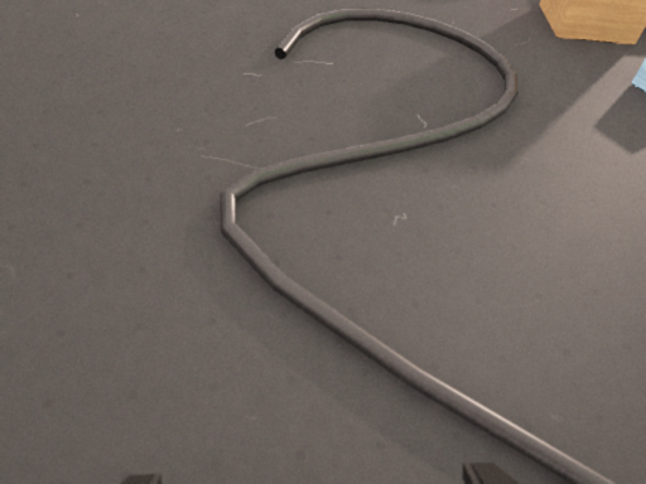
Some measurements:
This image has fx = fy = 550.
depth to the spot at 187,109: 24.3 cm.
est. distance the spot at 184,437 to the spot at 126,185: 10.3 cm.
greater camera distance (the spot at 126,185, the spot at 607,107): The spot at 607,107.
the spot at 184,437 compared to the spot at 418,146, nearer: The spot at 184,437.
